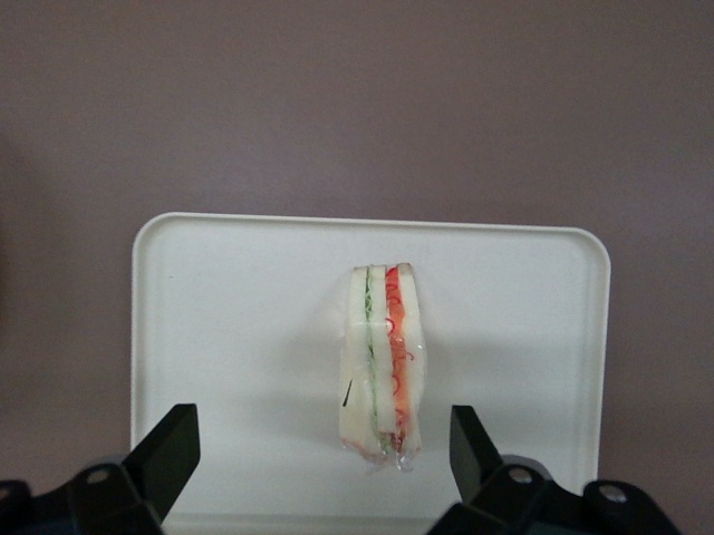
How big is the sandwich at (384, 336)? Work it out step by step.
Physical size ≈ 14.6 cm
Opposite edges: (377, 463), (389, 265)
Apparent size = √((389 - 377)² + (463 - 265)²) = 198 px
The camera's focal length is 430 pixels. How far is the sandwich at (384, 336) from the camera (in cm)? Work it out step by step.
Depth = focal length · physical size / apparent size = 430 · 14.6 / 198 = 31.7 cm
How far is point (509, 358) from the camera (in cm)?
35.4
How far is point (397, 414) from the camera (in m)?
0.294
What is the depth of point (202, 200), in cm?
34.6
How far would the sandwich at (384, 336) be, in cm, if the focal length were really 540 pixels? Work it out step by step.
Depth = focal length · physical size / apparent size = 540 · 14.6 / 198 = 39.8 cm
